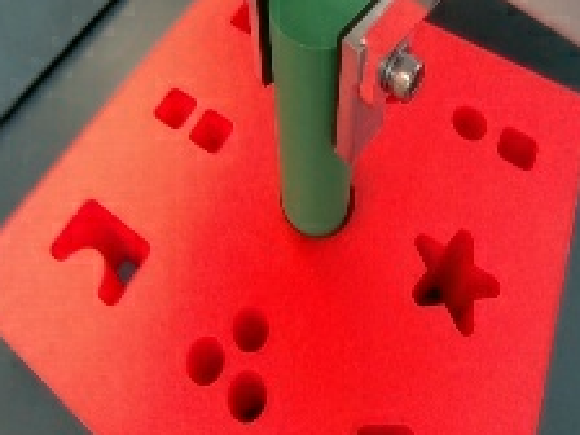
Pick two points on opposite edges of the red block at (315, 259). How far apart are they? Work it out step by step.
Physical span: about 24.5 cm
Edge pixels: (21, 206), (558, 304)
Span in pixels = sqrt((558 - 21)^2 + (304 - 206)^2) = 546 px
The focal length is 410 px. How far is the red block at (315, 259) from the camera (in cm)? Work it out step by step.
Distance from the camera = focal length * physical span / span in pixels = 410 * 24.5 / 546 = 18.4 cm
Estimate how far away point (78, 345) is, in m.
0.163
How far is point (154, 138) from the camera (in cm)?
20.9
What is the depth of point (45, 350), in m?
0.162
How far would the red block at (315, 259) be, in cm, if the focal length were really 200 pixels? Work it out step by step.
Distance from the camera = focal length * physical span / span in pixels = 200 * 24.5 / 546 = 9.0 cm
